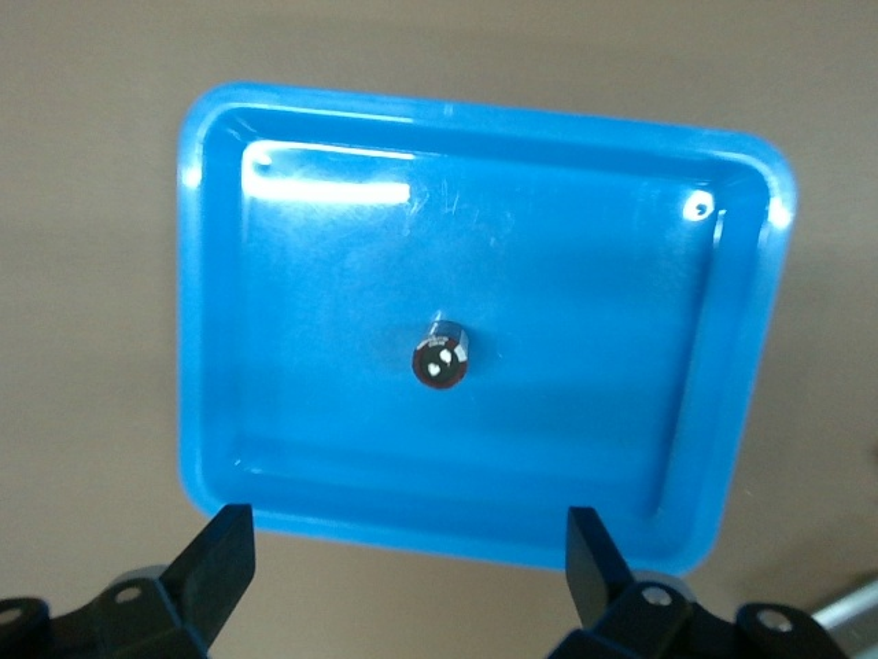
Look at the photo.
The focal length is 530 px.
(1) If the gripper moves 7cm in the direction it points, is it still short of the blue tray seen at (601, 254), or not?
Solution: yes
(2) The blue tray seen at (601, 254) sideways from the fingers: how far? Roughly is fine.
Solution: right by 10cm
